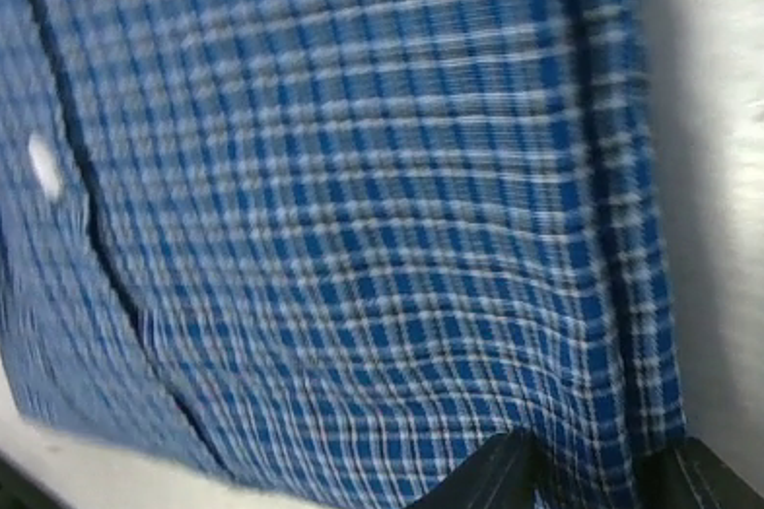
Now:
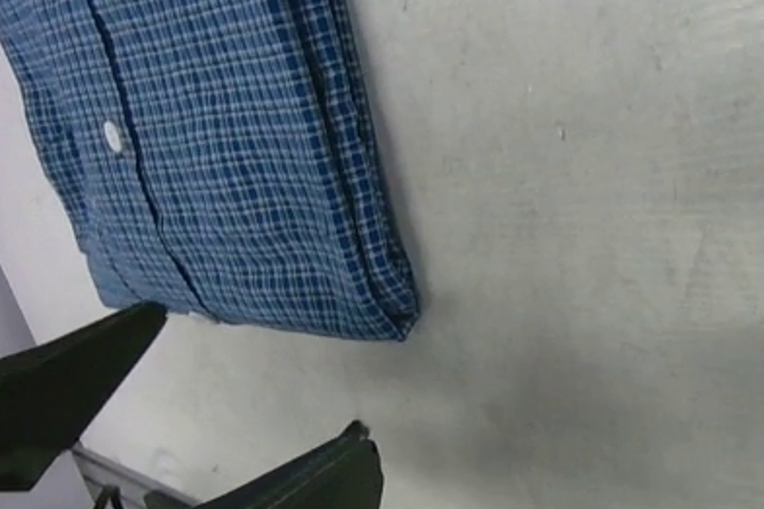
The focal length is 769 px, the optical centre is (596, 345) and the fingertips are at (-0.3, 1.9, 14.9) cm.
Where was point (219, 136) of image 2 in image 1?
[296, 171]
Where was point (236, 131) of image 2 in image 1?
[336, 161]
